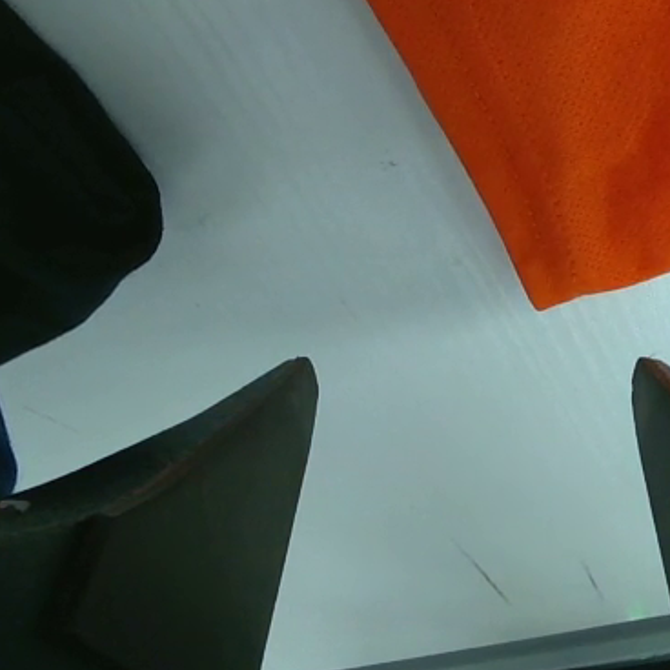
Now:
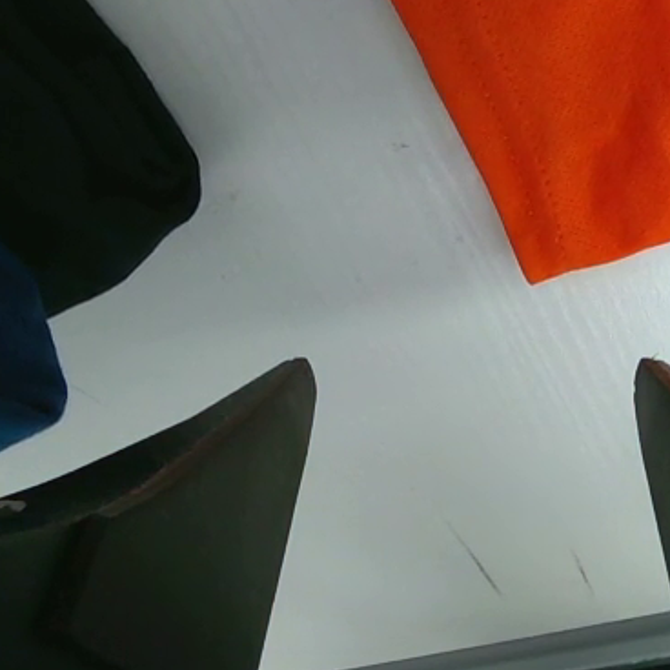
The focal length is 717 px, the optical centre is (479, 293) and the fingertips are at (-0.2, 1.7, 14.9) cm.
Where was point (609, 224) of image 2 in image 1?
[626, 247]
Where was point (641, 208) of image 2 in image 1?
[664, 230]
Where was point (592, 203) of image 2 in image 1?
[608, 224]
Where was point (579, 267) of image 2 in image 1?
[592, 292]
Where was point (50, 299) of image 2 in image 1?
out of view
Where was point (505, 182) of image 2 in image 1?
[508, 205]
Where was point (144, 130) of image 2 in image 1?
[91, 158]
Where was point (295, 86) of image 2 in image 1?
[265, 100]
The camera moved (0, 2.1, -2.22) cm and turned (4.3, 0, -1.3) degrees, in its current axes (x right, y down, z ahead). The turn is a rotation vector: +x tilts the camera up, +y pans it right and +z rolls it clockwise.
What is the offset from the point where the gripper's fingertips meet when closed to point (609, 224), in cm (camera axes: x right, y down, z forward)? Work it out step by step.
Match in image 1: (626, 247)
Lens distortion: small
With the camera's turn undone = (626, 247) rotated by (-4.3, 0, 1.3) degrees = (626, 304)
Parallax in y = 304 - 224 = 80 px
Pixels from centre = 304 - 293 = 11 px
Depth = (focal length * move down - pixels from centre * move ahead) / parallax = (717 * 2.1 - 11 * (-2.22)) / 80 = (1505.7 - (-24.42)) / 80 = 1530.12 / 80 = 19.1 cm
Right of the camera = (x - centre x) * depth / focal length = (609 - 479) * 19.1 / 717 = 3.5 cm
Down from the camera = (y - centre y) * depth / focal length = (224 - 293) * 19.1 / 717 = -1.8 cm
Offset = (right, down, depth) - fingertips = (3.5, -1.8, 19.1) - (-0.2, 1.7, 14.9) = (3.7, -3.5, 4.2) cm
Would the fingertips close on that exact spot? no
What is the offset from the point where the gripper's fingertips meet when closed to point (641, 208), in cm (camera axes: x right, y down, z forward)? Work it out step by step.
Match in image 1: (664, 230)
Lens distortion: small
With the camera's turn undone = (664, 230) rotated by (-4.3, 0, 1.3) degrees = (664, 288)
Parallax in y = 288 - 208 = 80 px
Pixels from centre = 288 - 293 = -5 px
Depth = (focal length * move down - pixels from centre * move ahead) / parallax = (717 * 2.1 - (-5) * (-2.22)) / 80 = (1505.7 - 11.1) / 80 = 1494.6 / 80 = 18.7 cm
Right of the camera = (x - centre x) * depth / focal length = (641 - 479) * 18.7 / 717 = 4.2 cm
Down from the camera = (y - centre y) * depth / focal length = (208 - 293) * 18.7 / 717 = -2.2 cm
Offset = (right, down, depth) - fingertips = (4.2, -2.2, 18.7) - (-0.2, 1.7, 14.9) = (4.4, -3.9, 3.8) cm
Would the fingertips close on that exact spot? no
